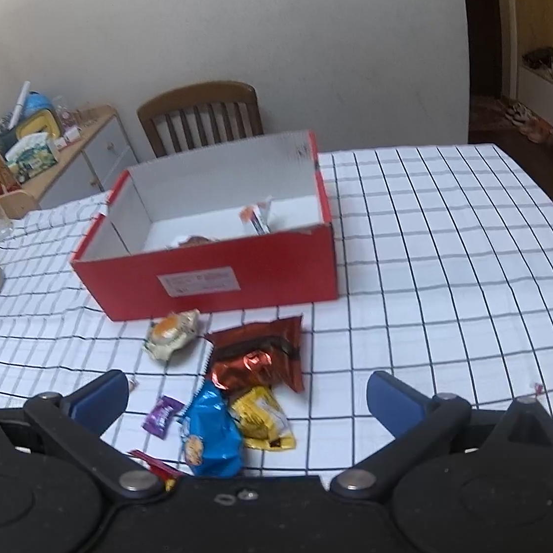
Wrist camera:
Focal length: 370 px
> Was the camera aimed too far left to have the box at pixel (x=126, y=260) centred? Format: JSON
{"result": "no"}
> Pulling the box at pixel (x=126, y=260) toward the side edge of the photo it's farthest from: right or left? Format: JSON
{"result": "right"}
